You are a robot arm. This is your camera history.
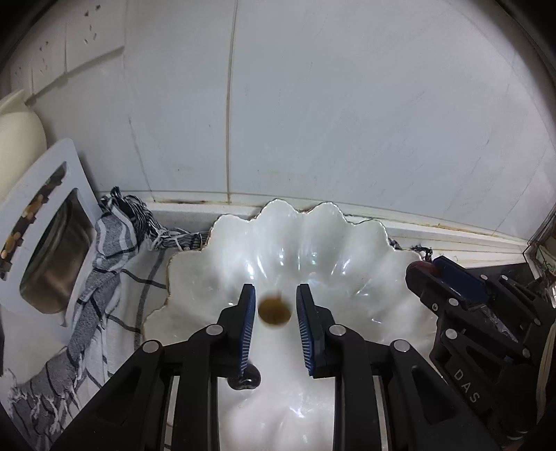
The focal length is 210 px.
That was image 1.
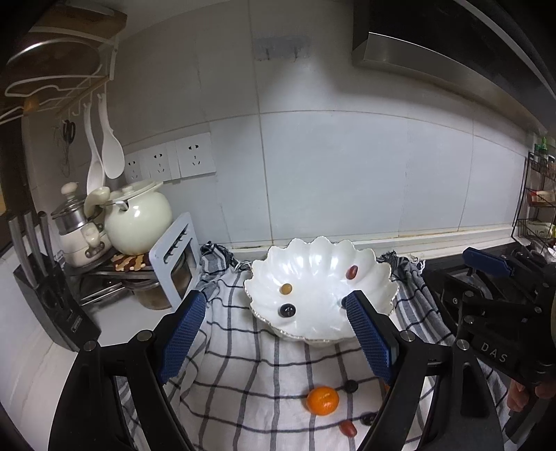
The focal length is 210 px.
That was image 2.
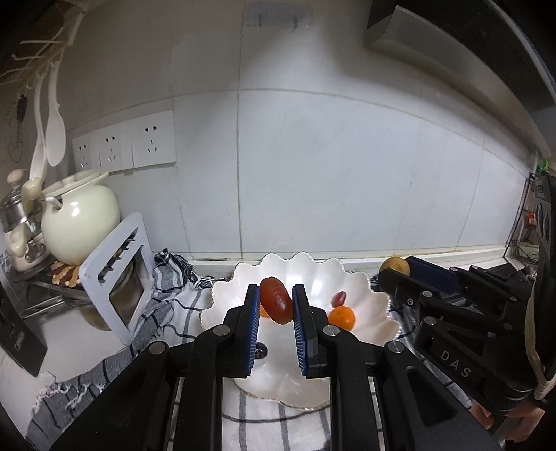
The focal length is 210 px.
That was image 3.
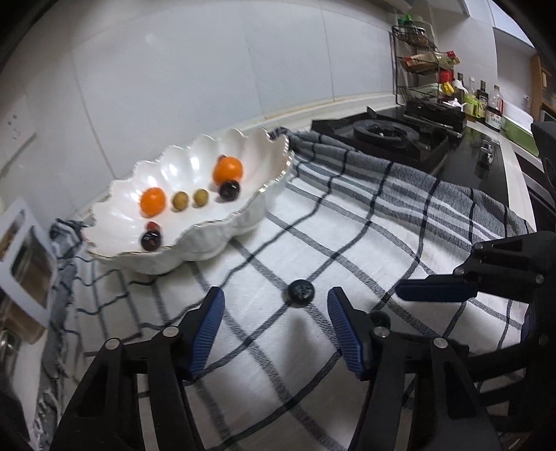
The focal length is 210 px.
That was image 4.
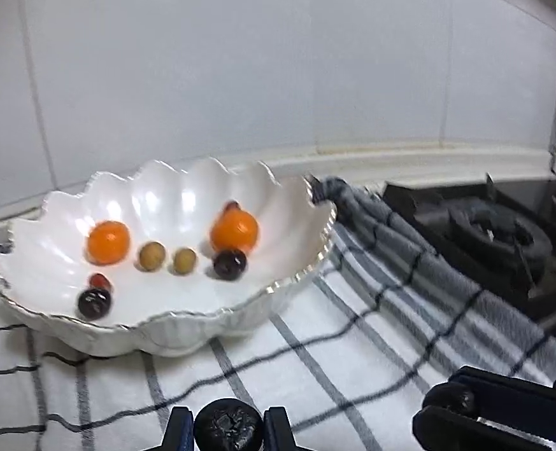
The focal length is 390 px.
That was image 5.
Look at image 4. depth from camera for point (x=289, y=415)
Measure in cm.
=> 10.2
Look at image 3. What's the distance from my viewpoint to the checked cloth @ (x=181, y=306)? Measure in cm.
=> 35.0
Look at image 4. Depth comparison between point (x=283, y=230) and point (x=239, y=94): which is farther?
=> point (x=239, y=94)
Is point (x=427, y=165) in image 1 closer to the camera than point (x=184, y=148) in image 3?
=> yes
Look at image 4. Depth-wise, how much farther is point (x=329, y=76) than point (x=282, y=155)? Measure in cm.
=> 22.1
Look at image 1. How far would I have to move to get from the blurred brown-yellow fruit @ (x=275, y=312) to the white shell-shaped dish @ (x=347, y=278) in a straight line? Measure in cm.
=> 9.7
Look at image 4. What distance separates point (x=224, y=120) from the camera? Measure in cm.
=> 38.4
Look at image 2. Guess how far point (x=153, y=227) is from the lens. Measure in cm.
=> 36.5
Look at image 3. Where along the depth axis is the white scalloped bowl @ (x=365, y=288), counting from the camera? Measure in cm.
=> 34.4
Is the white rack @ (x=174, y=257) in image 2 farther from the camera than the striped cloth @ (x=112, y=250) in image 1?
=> yes
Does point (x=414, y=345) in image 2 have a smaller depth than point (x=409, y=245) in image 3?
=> yes
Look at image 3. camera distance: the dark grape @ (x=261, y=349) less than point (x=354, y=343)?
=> no
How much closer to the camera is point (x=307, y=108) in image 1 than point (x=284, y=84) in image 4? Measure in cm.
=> 24.4
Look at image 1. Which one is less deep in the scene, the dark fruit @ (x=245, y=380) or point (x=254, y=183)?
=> dark fruit @ (x=245, y=380)
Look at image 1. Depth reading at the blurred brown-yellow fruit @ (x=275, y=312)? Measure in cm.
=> 21.4
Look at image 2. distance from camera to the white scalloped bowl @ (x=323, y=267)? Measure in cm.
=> 48.3
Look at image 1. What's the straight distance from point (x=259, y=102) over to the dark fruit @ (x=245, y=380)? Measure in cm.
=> 24.3
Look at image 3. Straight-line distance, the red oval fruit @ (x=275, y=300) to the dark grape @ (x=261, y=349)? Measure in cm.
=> 19.6
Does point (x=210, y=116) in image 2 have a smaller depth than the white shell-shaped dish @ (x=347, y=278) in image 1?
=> no
